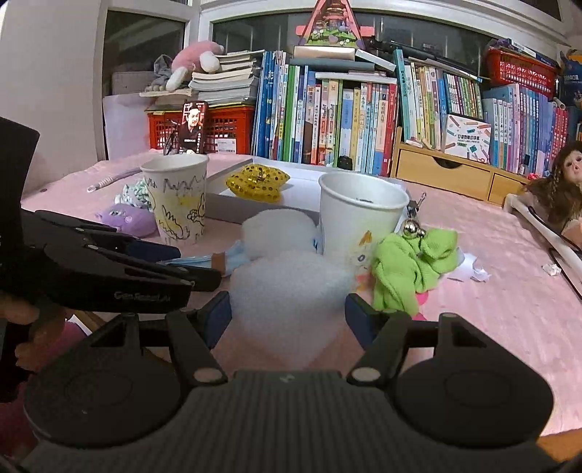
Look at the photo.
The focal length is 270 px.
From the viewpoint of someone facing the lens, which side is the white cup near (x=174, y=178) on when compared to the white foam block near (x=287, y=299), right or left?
Right
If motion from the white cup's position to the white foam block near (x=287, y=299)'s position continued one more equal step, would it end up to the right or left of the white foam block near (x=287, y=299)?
Right
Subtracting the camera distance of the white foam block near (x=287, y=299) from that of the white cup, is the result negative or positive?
Positive
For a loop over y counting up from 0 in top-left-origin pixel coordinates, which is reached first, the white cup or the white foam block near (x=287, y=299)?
The white cup
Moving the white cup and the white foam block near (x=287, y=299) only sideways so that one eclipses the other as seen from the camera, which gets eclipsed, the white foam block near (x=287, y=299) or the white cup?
The white cup
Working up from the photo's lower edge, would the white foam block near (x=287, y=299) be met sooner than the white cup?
Yes
